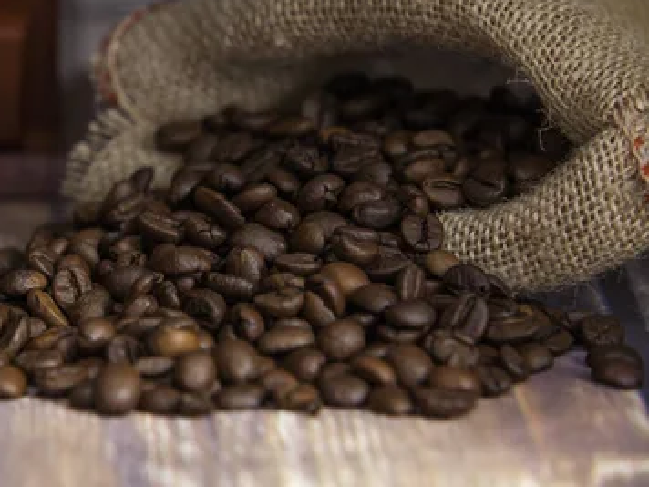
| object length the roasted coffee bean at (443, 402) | 1.3 cm |
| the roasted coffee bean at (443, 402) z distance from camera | 51.5 cm |
